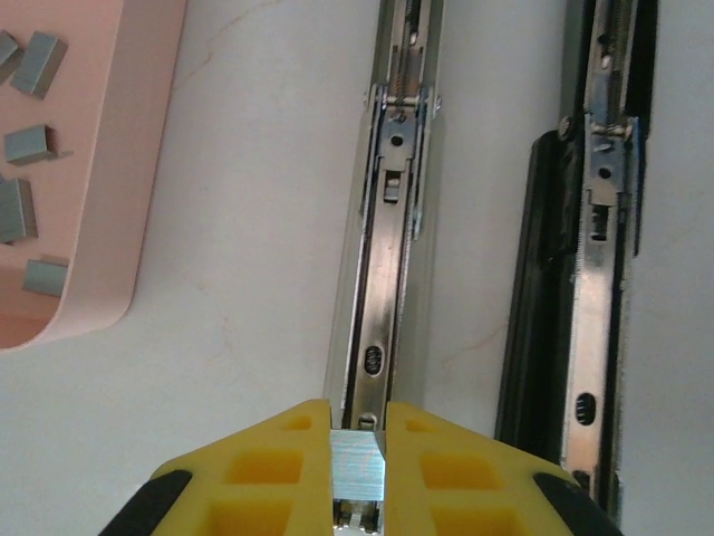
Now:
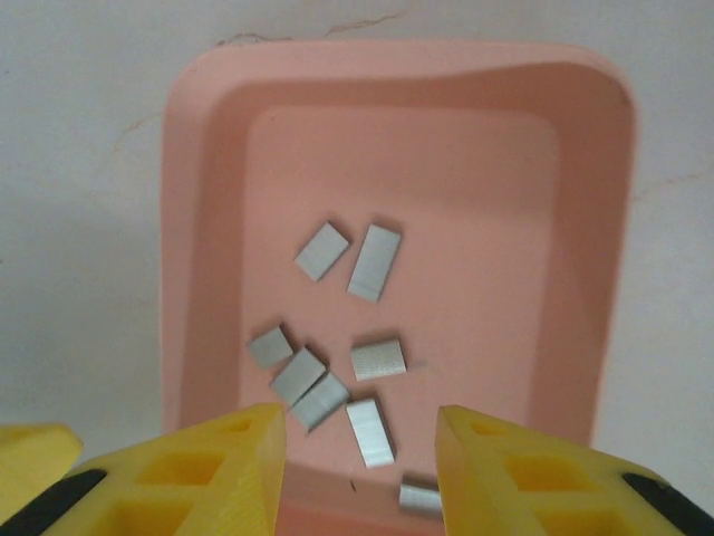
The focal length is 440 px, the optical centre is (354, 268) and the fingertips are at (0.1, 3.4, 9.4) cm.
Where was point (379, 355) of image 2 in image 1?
[27, 139]
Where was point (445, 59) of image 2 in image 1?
out of view
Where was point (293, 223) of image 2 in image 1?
out of view
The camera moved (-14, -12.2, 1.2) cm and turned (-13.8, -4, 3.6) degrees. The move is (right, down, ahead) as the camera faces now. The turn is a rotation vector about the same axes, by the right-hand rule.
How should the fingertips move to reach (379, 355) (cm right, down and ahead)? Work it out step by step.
In image 1: (27, 139)
Lens distortion: small
Corrected for the turn = (27, 139) rotated by (13.8, 4, -3.6) degrees = (32, 45)
Parallax in x = 32 - 379 = -347 px
Pixels from centre = 32 - 354 = -322 px
Depth = (focal length * move right - pixels from centre * move ahead) / parallax = (440 * (-14) - (-322) * 1.2) / (-347) = (-6160 - (-386.4)) / (-347) = -5773.6 / (-347) = 16.6 cm
Right of the camera = (x - centre x) * depth / focal length = (379 - 354) * 16.6 / 440 = 0.9 cm
Down from the camera = (y - centre y) * depth / focal length = (355 - 268) * 16.6 / 440 = 3.3 cm
From the fingertips = (right, down, depth) - fingertips = (0.9, 3.3, 16.6) - (0.1, 3.4, 9.4) = (0.8, -0.1, 7.2) cm
Between the fingers? no
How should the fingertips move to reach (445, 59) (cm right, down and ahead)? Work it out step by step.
In image 1: out of view, so can't triangulate
Depth: about 11.9 cm
Right of the camera = (x - centre x) * depth / focal length = (445 - 354) * 11.9 / 440 = 2.5 cm
Down from the camera = (y - centre y) * depth / focal length = (59 - 268) * 11.9 / 440 = -5.7 cm
From the fingertips = (right, down, depth) - fingertips = (2.5, -5.7, 11.9) - (0.1, 3.4, 9.4) = (2.4, -9.1, 2.5) cm
Between the fingers? no
